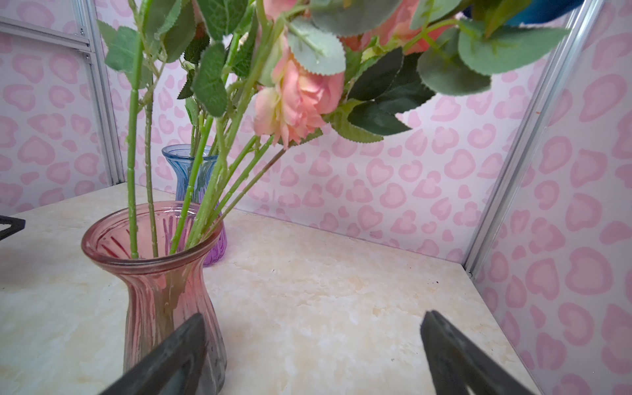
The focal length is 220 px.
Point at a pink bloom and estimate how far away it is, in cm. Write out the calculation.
Pixel: (303, 95)
Endpoints: (271, 87), (329, 112)
Size in pixels = sqrt((329 - 271)**2 + (112 - 87)**2) = 63 px
Actual size ~ 3.2 cm
Distance from the camera = focal length * actual size / size in pixels = 220 * 3.2 / 63 = 11.2 cm
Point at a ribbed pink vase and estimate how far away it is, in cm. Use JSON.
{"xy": [163, 281], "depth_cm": 17.2}
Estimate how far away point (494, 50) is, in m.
0.118
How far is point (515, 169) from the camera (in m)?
0.520
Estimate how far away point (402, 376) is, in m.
0.321
